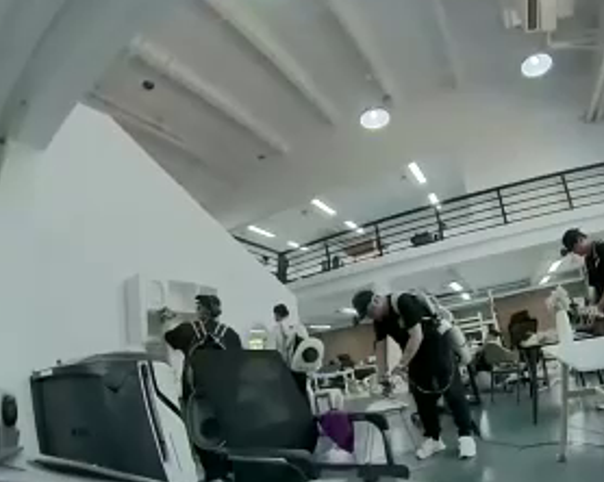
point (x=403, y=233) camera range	638.0 cm.
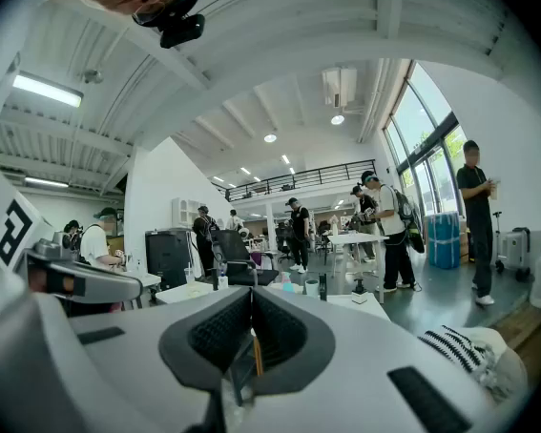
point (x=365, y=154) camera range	555.2 cm.
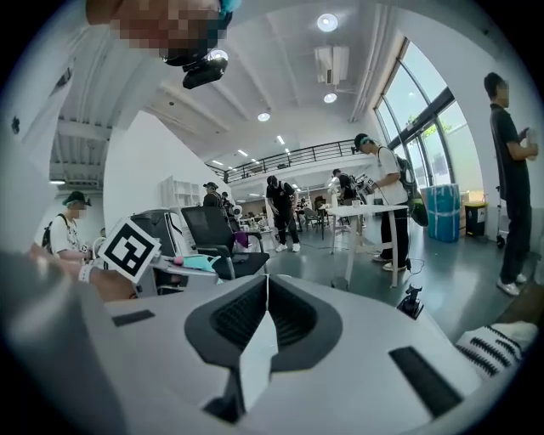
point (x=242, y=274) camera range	81.4 cm.
